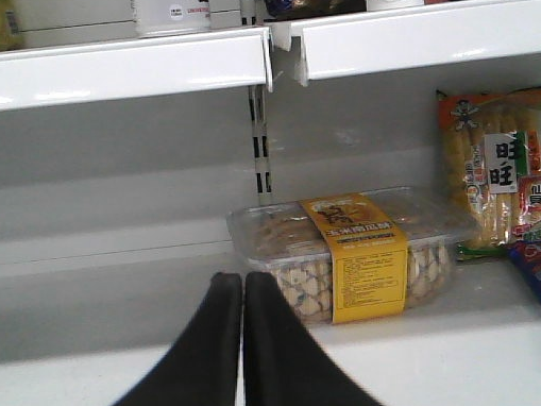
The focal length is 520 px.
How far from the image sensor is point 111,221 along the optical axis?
69.6 centimetres

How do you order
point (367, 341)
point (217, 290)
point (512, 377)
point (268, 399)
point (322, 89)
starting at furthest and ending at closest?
point (322, 89) > point (367, 341) > point (512, 377) > point (217, 290) > point (268, 399)

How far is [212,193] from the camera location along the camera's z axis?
0.693 metres

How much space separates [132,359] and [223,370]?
0.471m

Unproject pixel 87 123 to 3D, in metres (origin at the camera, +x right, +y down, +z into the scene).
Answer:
(-0.232, -0.100, 0.651)

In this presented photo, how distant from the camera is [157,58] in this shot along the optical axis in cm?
29.3

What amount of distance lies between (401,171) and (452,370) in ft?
0.997

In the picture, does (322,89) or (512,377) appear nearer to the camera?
(512,377)

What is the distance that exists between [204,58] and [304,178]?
1.350 ft

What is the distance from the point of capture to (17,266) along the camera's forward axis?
70.6 cm

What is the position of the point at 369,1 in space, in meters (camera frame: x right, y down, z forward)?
(0.080, -0.163, 0.424)

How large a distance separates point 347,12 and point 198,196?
30.3 centimetres

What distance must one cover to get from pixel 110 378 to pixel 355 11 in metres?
0.428

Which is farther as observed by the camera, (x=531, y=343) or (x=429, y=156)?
(x=429, y=156)

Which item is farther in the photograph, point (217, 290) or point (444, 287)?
point (444, 287)

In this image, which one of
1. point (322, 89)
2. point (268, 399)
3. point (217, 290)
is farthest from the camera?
point (322, 89)

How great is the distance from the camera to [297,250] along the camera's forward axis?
1.648 feet

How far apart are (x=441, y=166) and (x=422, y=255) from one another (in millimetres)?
227

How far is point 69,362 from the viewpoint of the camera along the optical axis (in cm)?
51.7

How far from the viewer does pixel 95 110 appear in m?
0.644

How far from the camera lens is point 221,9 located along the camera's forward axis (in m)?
0.616

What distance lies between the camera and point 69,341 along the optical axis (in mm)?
553

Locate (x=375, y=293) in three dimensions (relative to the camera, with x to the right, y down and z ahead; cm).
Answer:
(10.1, 8.8, 51.6)
